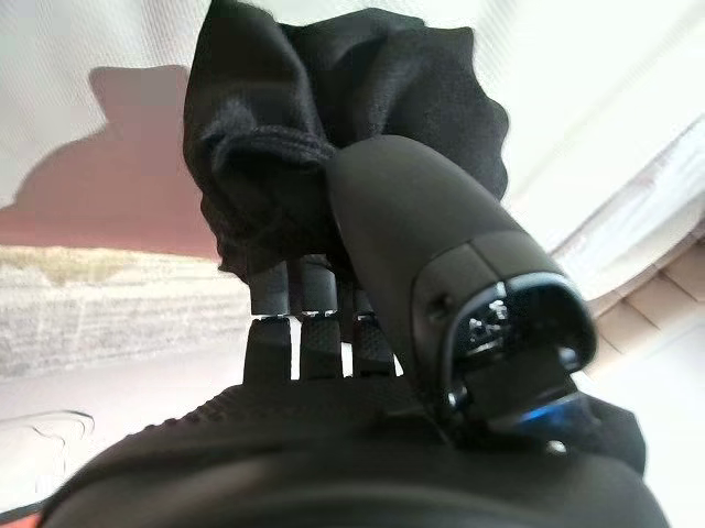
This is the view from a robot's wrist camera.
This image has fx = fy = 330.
Query: Depth reading at the spot at pixel (527,421)?
Result: 5 cm or so.
